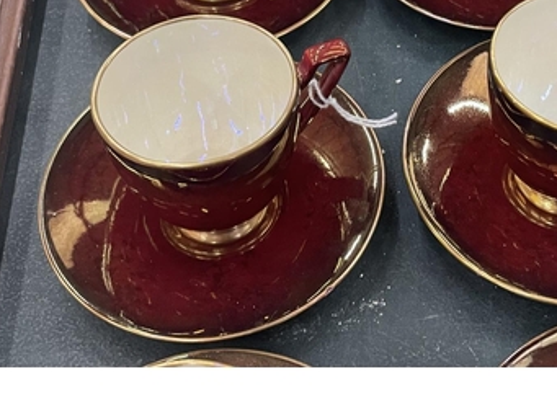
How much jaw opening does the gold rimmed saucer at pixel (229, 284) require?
4.4 inches
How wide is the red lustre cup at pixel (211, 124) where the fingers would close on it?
2.8 inches
